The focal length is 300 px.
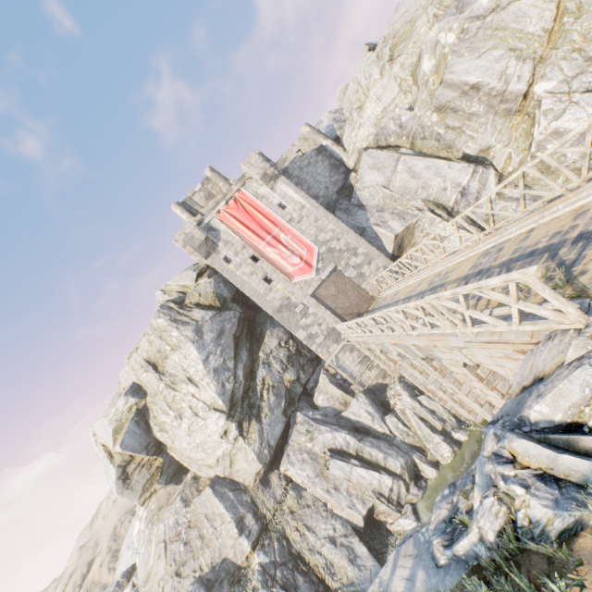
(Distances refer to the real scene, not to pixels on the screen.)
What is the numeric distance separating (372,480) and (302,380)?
7.76 metres

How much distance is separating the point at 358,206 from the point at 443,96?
30.0ft

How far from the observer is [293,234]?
22.8m

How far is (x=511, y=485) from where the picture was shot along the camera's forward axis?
304 centimetres

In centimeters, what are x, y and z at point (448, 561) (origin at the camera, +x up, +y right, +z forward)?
(-298, 171, 333)

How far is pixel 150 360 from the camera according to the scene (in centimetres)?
2430

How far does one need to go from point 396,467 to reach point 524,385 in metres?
16.2

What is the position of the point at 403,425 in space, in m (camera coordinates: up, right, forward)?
(-8.23, 6.87, 18.88)

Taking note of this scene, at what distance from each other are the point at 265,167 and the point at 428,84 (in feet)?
43.0

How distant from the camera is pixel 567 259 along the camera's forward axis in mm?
5348

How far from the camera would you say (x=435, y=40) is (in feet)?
64.8

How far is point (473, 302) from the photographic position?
744cm

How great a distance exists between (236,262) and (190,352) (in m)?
7.52

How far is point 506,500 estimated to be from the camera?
3039 millimetres

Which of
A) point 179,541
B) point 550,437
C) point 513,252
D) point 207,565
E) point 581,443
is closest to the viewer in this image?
point 581,443

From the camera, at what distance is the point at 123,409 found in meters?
24.1

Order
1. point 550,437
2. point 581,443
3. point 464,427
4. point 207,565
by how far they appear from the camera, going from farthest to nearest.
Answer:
point 207,565, point 464,427, point 550,437, point 581,443

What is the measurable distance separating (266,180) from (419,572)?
23500 millimetres

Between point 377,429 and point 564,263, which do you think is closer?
point 564,263

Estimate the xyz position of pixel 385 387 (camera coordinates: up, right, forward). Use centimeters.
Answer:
(-657, 643, 2133)

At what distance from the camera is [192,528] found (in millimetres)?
20438

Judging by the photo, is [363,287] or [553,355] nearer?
[553,355]

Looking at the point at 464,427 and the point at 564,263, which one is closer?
the point at 564,263
